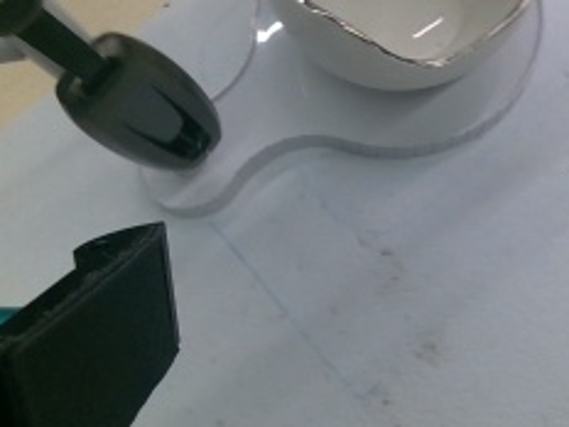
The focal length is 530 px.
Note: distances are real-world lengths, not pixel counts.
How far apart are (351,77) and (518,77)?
99mm

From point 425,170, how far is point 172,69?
0.139 metres

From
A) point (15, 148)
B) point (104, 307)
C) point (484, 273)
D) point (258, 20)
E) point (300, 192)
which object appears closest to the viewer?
point (104, 307)

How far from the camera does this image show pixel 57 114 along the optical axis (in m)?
0.345

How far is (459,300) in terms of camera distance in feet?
0.872

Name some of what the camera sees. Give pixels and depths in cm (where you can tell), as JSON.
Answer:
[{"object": "black spoon", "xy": [143, 106], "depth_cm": 23.3}, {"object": "clear plate", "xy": [347, 131]}]

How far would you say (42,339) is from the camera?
6.7 cm

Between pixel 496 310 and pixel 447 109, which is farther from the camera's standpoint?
pixel 447 109

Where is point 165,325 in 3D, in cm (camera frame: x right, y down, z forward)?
(-2.0, 2.0, 9.8)

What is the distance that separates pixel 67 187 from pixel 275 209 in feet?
0.402

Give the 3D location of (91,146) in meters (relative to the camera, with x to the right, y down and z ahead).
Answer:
(-0.110, -0.039, 0.334)

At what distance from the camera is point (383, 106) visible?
28.9 cm

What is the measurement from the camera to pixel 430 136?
0.280 metres

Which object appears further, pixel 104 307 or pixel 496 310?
pixel 496 310

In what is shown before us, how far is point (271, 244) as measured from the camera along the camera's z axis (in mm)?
296

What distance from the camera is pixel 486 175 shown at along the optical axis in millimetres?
280

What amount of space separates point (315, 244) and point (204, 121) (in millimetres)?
86

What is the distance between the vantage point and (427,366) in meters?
0.261
